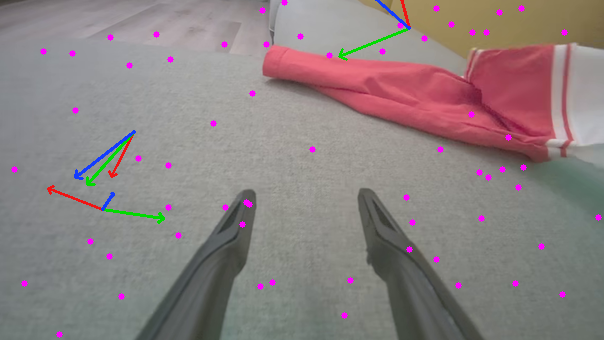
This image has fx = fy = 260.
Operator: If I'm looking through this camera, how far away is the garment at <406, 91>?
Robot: ~11.0 inches.
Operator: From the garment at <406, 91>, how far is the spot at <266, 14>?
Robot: ~104.6 inches.
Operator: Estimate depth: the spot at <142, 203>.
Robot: ~5.7 inches.
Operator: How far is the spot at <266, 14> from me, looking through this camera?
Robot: ~98.2 inches.
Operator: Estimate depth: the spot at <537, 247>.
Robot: ~6.5 inches.
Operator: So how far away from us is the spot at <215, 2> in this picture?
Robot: ~99.2 inches.
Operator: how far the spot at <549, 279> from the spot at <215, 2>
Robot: ~121.1 inches.
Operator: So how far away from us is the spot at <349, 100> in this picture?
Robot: ~10.2 inches.
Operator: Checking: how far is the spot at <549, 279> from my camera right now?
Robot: ~6.0 inches.
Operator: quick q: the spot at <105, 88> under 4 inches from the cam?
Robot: Nope.
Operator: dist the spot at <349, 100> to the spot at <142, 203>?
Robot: ~7.8 inches.
